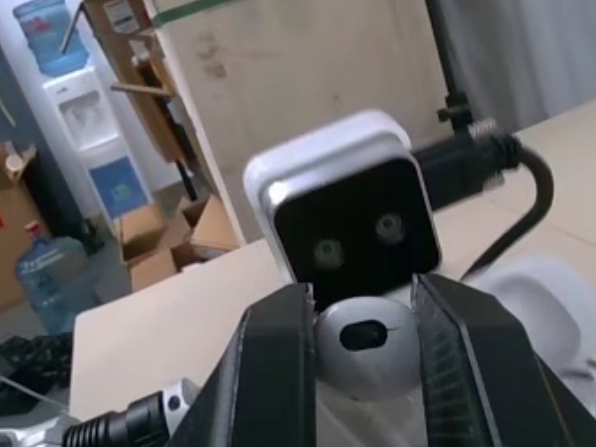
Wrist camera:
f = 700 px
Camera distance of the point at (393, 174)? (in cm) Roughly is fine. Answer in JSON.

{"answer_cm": 19}

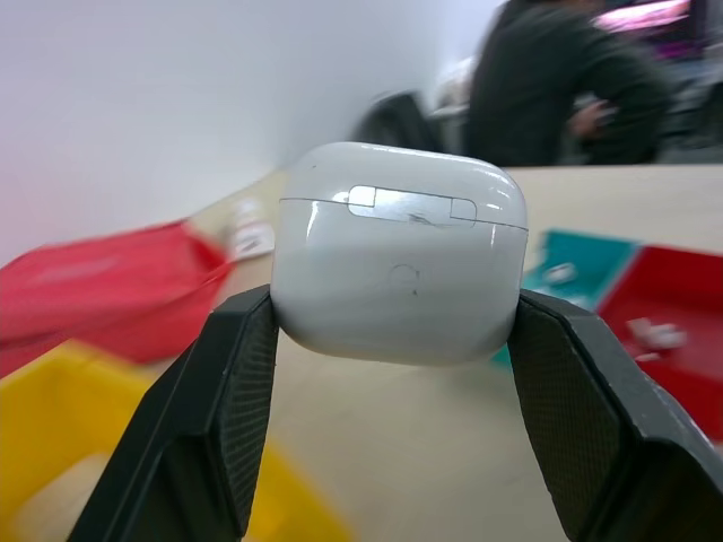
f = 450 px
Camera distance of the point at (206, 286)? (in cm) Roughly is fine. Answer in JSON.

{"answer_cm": 38}

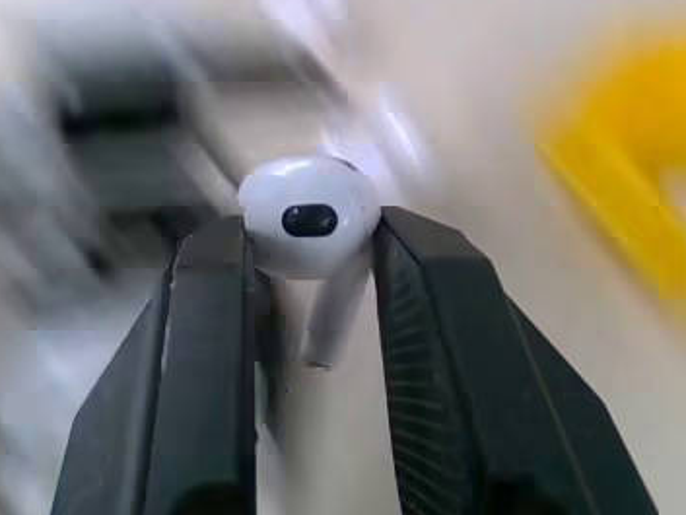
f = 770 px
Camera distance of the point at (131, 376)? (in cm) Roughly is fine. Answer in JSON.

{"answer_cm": 7}

